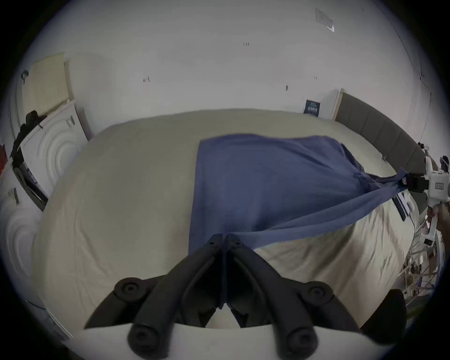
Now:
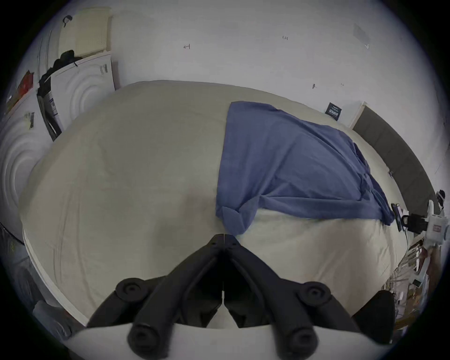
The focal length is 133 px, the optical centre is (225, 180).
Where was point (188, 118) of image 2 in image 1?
[158, 183]
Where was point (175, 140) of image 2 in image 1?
[150, 221]
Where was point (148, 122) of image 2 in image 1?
[120, 196]
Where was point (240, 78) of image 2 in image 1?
[208, 100]
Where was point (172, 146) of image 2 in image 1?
[148, 231]
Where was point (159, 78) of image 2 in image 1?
[127, 119]
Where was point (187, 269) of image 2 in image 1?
on the gripper
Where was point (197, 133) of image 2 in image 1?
[170, 206]
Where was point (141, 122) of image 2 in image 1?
[113, 196]
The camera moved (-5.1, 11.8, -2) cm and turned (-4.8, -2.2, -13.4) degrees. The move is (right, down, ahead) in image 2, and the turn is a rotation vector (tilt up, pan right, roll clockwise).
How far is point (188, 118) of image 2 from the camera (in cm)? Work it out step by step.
Same point in image 1: (158, 183)
Lens distortion: too large to triangulate
Depth ≈ 34.2 cm
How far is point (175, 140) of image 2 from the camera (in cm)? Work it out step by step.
Same point in image 1: (150, 221)
Lens distortion: too large to triangulate
Depth ≈ 27.4 cm
